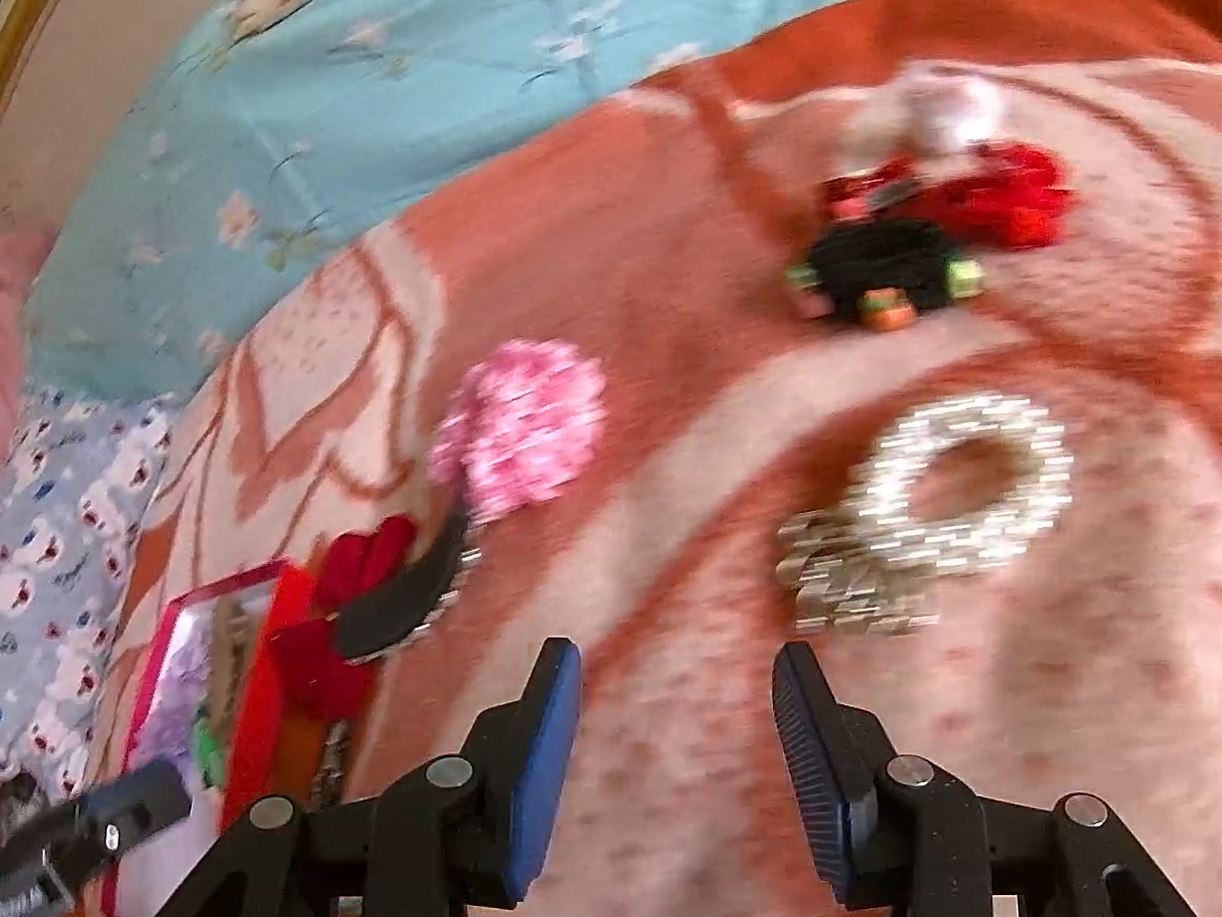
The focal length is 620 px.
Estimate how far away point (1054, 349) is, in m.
0.169
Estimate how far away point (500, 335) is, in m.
0.376
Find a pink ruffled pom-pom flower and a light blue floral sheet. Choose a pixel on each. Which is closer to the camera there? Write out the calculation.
Pink ruffled pom-pom flower: pixel (519, 431), depth: about 25.4 cm
Light blue floral sheet: pixel (414, 30), depth: about 36.9 cm
Depths: 25.4 < 36.9
Answer: pink ruffled pom-pom flower
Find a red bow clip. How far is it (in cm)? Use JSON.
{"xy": [331, 687], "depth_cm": 27.0}
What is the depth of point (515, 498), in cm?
25.5
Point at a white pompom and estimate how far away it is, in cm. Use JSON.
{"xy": [952, 116], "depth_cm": 22.7}
